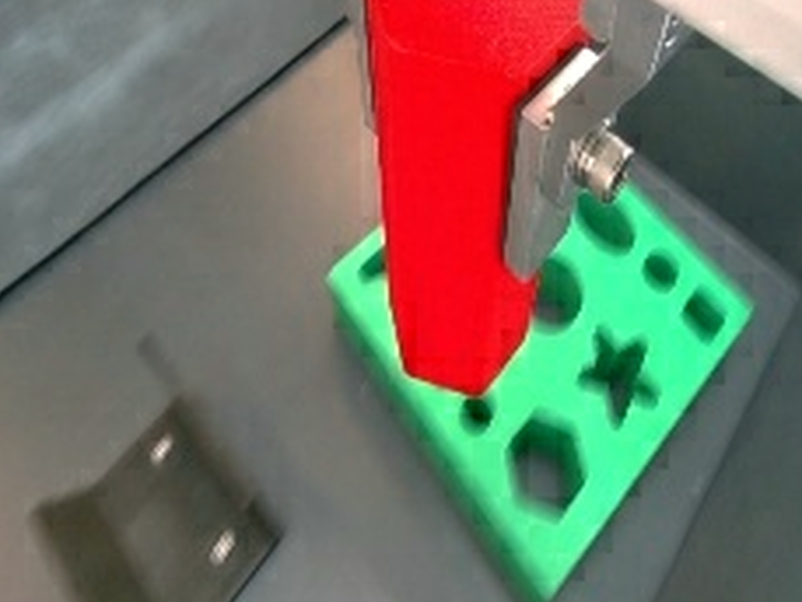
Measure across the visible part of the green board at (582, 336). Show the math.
True span: about 24.4 cm
Edges: (420, 444), (701, 259)
Span in pixels = sqrt((701 - 420)^2 + (444 - 259)^2) = 336 px
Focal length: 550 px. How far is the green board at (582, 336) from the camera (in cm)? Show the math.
Distance = focal length * true span / span in pixels = 550 * 24.4 / 336 = 39.9 cm
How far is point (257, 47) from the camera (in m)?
0.563
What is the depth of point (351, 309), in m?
0.406
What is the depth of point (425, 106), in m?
0.120
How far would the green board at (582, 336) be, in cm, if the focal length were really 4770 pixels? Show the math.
Distance = focal length * true span / span in pixels = 4770 * 24.4 / 336 = 346.4 cm
